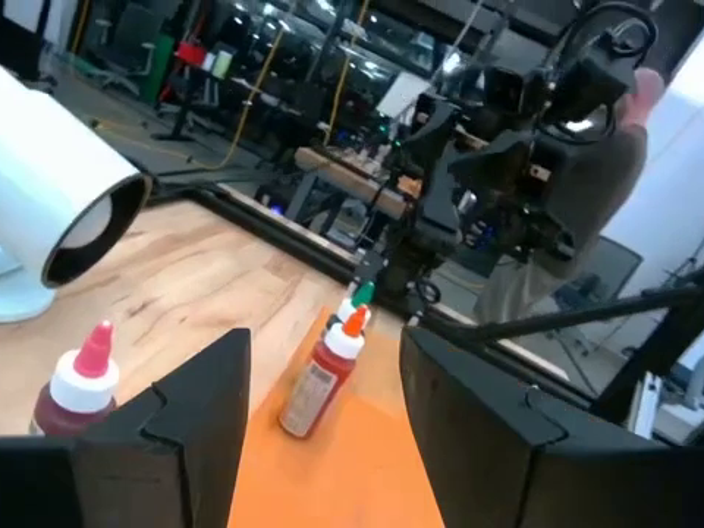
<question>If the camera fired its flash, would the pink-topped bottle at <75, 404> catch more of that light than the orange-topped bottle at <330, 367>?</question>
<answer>yes</answer>
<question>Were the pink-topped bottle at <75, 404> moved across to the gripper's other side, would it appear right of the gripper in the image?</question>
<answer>yes</answer>
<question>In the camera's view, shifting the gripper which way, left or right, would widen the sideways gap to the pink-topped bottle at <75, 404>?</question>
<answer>right</answer>
